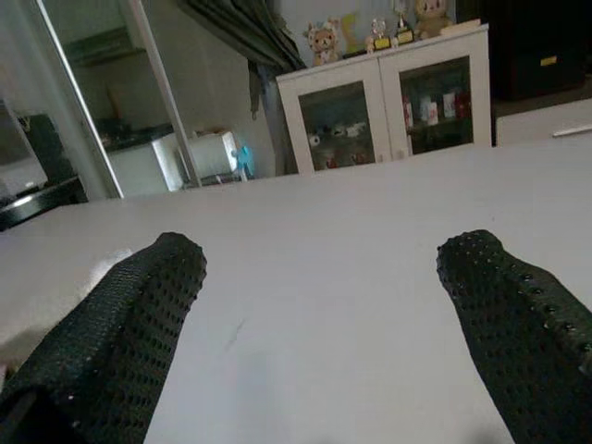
The distance between the lens and point [565, 411] is 2.4 in.
In this photo, of point [220, 357] and point [469, 72], the one closer to the camera is point [220, 357].
Depth comparison of point [545, 276] and point [414, 128]: the farther is point [414, 128].
Point [565, 411] and point [463, 119] are 49.8 in apart.
Looking through the camera, point [379, 137] is about 47.9 in away.
The distance from the camera to point [463, 119] is 46.4 in.
Straight-line distance, point [414, 128] to point [469, 72]: 8.7 in.
Point [545, 276] and point [220, 357] sit about 9.6 in from each other.
